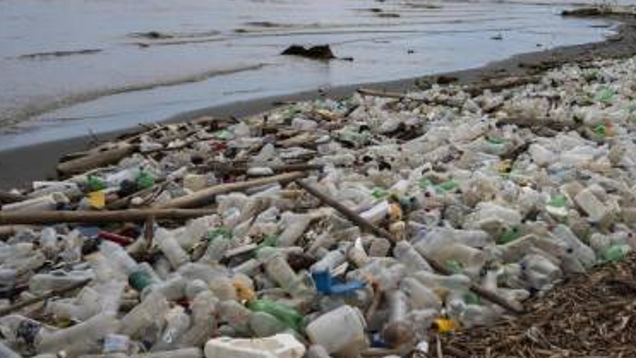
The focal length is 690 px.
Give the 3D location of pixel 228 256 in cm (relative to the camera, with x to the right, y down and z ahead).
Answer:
(-48, 42, 398)

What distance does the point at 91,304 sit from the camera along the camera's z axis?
3.38 m

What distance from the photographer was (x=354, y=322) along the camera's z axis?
10.1 feet

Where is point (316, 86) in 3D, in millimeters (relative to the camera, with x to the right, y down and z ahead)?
(-17, -1803, 13538)

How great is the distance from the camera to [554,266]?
148 inches

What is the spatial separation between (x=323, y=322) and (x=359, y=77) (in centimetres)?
1208

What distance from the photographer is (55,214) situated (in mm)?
4773

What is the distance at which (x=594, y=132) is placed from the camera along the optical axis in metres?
7.09

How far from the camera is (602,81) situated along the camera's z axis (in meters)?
12.1

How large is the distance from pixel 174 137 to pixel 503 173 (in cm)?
427

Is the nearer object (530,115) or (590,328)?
(590,328)

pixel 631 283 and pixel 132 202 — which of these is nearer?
pixel 631 283

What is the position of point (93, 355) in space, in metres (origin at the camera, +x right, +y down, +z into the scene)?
(-0.84, 0.67, 2.87)

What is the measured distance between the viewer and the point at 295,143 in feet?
24.4

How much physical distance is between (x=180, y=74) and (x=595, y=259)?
12.5 m

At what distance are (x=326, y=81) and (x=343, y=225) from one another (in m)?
10.2

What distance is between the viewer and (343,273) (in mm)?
3644

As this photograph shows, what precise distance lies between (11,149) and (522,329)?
7206mm

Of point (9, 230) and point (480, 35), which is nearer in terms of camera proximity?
point (9, 230)

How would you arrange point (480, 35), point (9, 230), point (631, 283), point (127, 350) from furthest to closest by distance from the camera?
1. point (480, 35)
2. point (9, 230)
3. point (631, 283)
4. point (127, 350)

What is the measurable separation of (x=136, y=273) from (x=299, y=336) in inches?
43.3

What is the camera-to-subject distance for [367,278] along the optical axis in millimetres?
3566

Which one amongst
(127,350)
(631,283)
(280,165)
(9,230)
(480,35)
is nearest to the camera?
(127,350)
